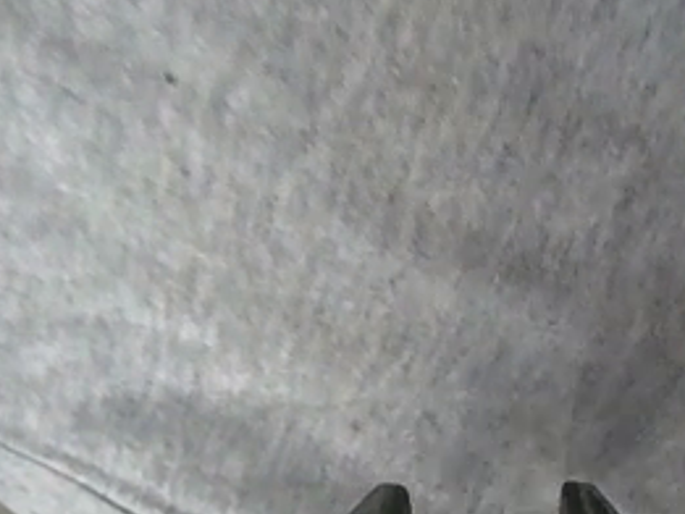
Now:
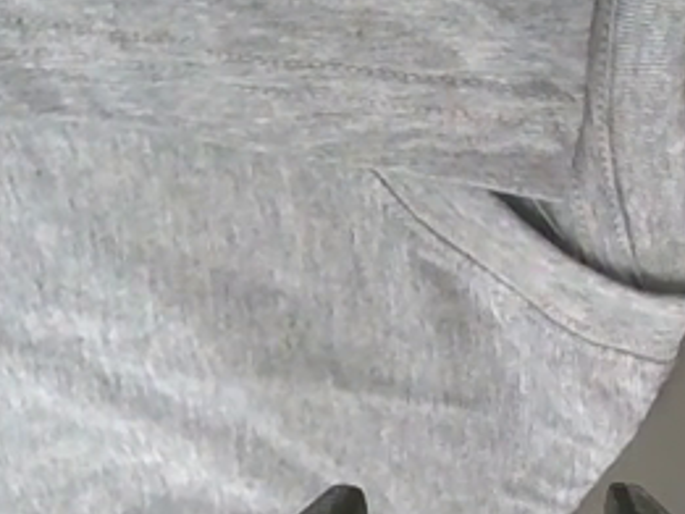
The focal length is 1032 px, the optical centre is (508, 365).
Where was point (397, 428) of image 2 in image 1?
out of view
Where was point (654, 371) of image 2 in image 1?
out of view
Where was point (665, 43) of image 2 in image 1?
out of view
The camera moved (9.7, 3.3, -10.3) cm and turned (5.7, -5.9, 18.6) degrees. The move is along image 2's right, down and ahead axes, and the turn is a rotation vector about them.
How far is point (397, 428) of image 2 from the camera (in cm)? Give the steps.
In image 1: out of view, so can't triangulate
Depth: about 27.1 cm
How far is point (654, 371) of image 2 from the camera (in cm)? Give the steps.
In image 1: out of view, so can't triangulate
Depth: about 24.5 cm
